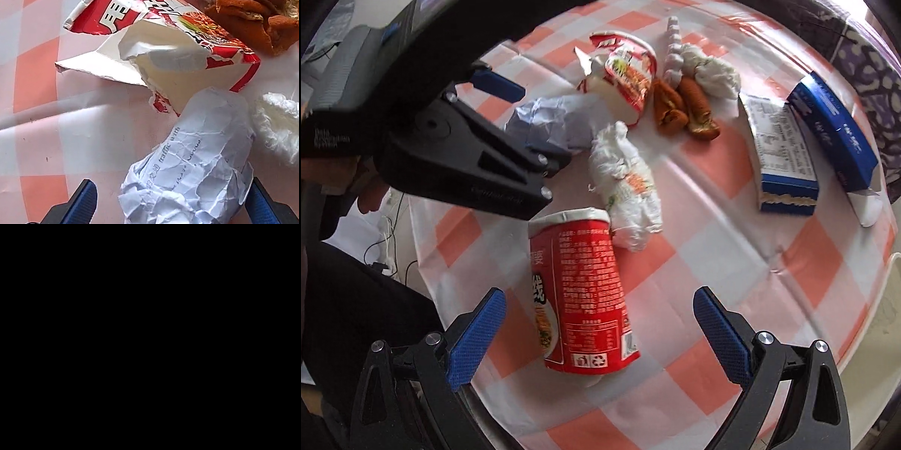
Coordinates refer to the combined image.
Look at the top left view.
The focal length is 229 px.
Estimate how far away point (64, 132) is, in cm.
15.0
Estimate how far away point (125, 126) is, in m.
0.14
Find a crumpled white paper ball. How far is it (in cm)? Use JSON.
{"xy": [193, 175], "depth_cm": 8.5}
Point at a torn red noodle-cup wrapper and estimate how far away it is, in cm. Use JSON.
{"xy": [160, 27], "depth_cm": 8.2}
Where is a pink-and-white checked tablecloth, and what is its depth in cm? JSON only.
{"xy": [27, 108], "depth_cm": 16.1}
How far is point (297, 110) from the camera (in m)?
0.09
